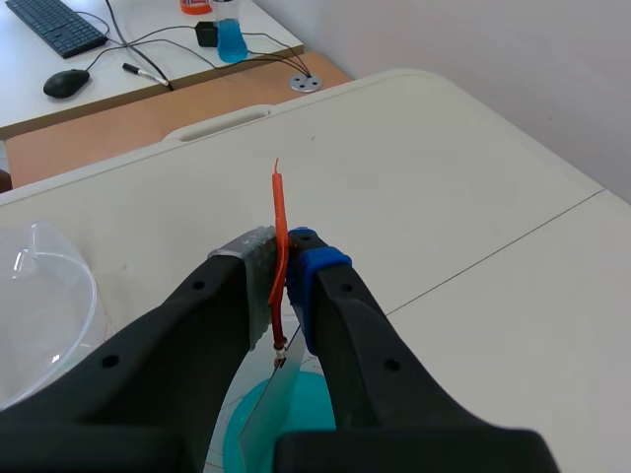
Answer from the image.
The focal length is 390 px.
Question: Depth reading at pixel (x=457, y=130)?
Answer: 40.6 cm

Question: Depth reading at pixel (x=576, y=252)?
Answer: 31.0 cm

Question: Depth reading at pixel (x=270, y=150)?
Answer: 38.3 cm

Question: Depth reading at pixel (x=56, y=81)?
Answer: 77.6 cm

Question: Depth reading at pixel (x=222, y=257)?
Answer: 10.2 cm

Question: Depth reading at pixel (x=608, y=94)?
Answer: 44.8 cm

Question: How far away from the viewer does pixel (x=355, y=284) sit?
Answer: 9.5 cm

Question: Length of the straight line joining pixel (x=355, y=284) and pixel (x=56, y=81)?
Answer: 93.3 cm

